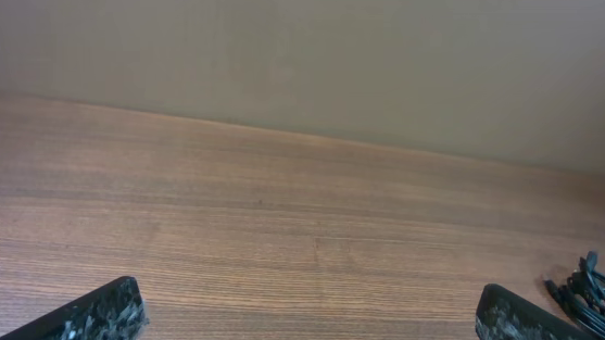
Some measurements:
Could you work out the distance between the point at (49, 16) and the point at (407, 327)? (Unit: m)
0.626 meters

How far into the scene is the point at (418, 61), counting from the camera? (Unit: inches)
23.3 inches.

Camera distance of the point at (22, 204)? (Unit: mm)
Its depth is about 353 millimeters.

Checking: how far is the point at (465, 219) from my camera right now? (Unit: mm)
476 millimeters from the camera.

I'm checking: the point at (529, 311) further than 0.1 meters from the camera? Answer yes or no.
No.

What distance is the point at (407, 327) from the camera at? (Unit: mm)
Close to 303 millimeters.

